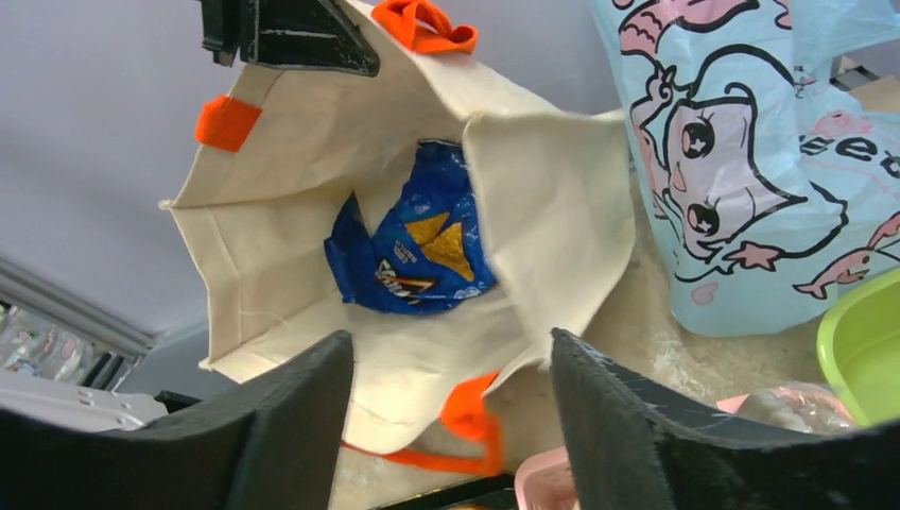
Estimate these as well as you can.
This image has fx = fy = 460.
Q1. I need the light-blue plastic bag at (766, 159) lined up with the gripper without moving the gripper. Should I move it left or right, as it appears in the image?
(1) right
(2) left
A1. 2

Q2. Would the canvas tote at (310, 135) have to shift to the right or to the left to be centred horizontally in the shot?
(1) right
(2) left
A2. 1

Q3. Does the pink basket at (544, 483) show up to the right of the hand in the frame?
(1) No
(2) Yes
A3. 2

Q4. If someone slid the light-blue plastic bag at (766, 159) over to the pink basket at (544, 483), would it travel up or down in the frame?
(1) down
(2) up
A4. 1

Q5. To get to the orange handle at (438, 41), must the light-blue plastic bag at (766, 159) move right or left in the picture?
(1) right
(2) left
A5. 2

